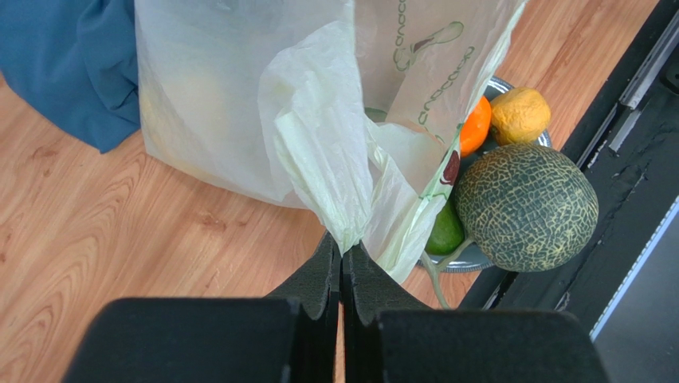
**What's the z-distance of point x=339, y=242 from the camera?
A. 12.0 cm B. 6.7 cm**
A.

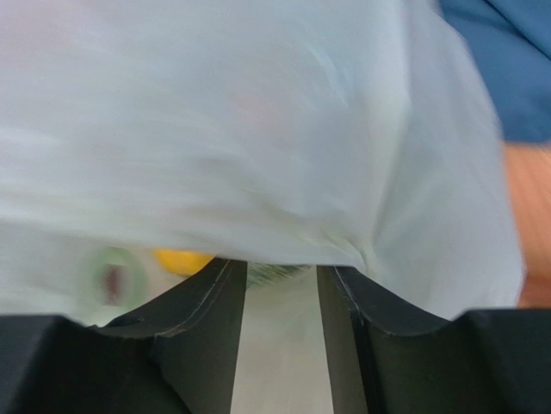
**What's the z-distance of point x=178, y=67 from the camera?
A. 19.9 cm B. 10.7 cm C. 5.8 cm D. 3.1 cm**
A.

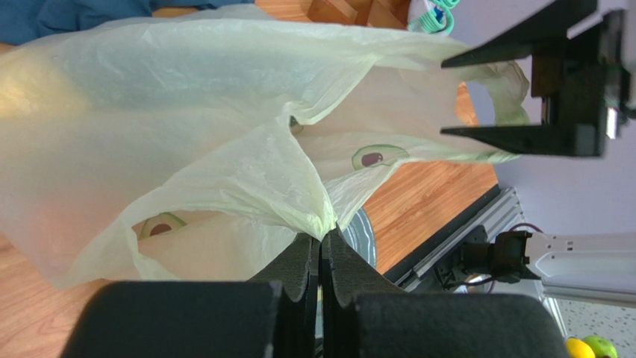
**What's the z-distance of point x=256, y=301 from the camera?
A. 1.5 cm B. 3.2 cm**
B.

